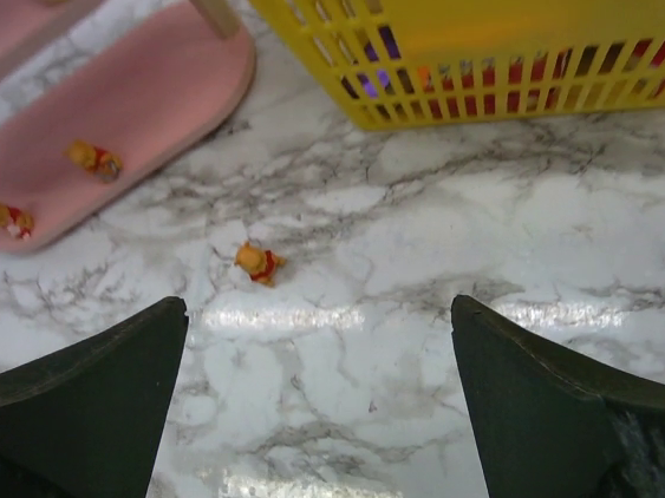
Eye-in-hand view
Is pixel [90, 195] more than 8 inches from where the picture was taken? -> yep
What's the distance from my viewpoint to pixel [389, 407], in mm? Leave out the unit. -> 374
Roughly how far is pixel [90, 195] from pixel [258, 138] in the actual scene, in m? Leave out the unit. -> 0.189
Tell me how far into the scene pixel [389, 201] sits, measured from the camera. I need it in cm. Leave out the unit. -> 41.9
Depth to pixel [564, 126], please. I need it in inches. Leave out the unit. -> 15.3
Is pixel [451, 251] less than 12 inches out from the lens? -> nope
